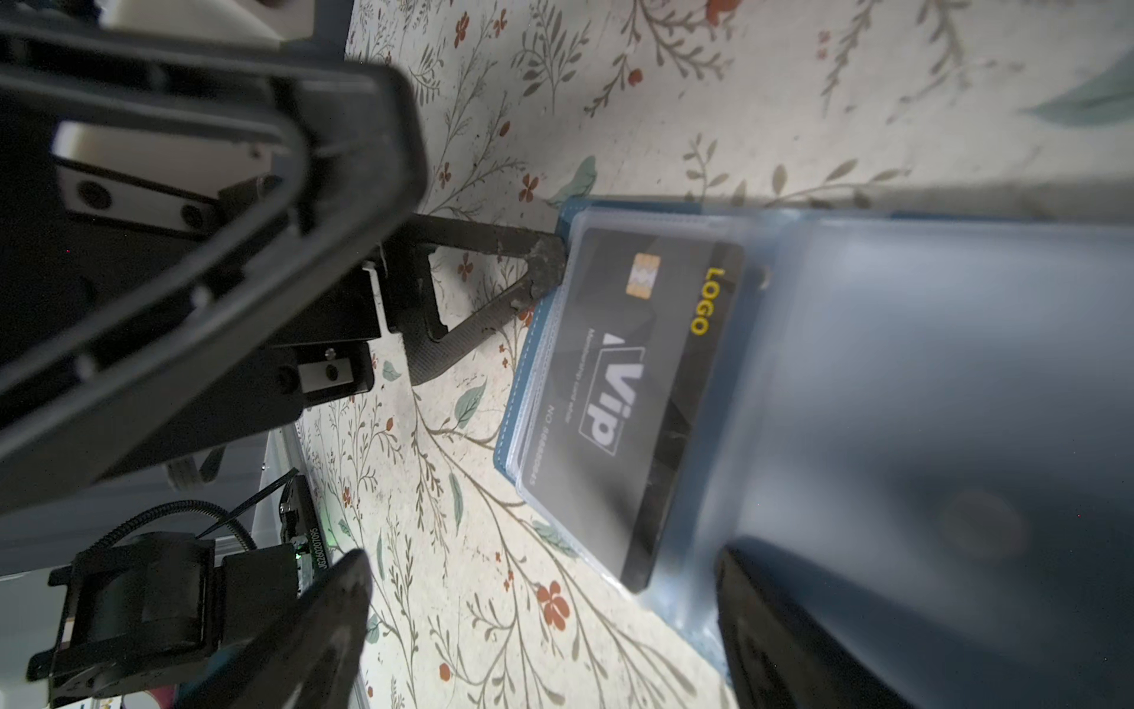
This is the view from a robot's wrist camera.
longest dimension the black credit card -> 0.087 meters
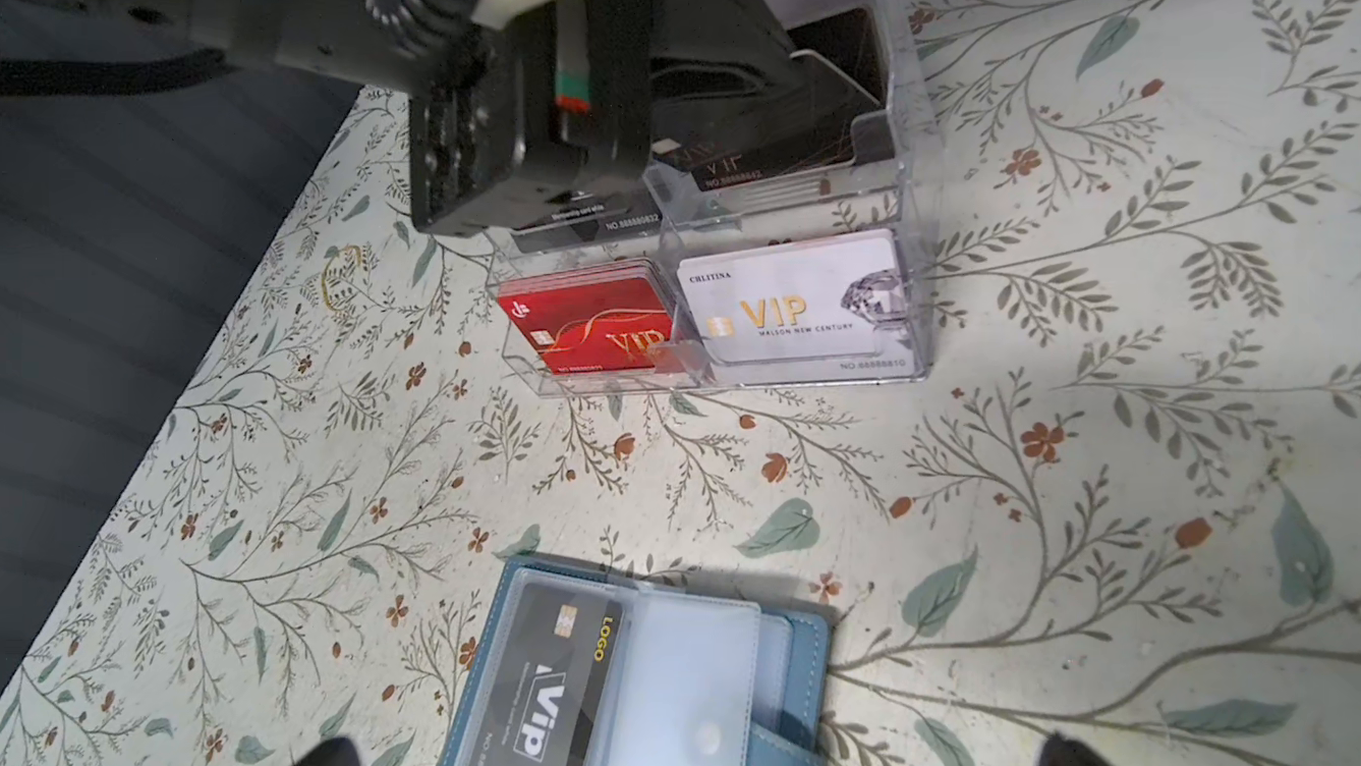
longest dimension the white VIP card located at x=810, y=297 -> 0.085 meters
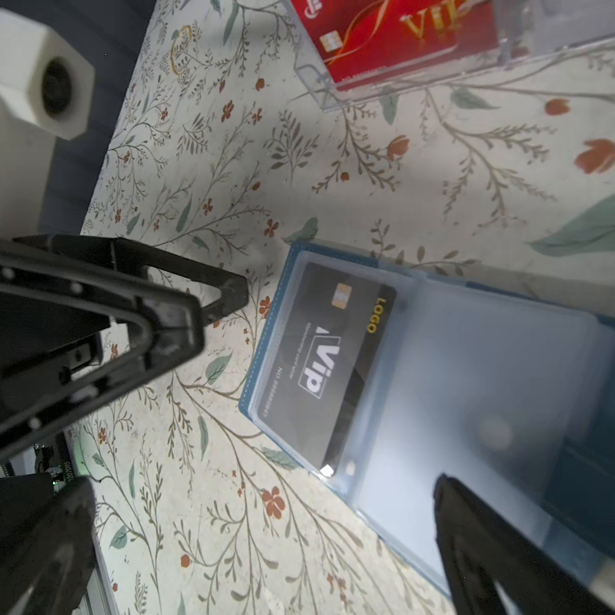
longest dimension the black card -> 0.086 meters
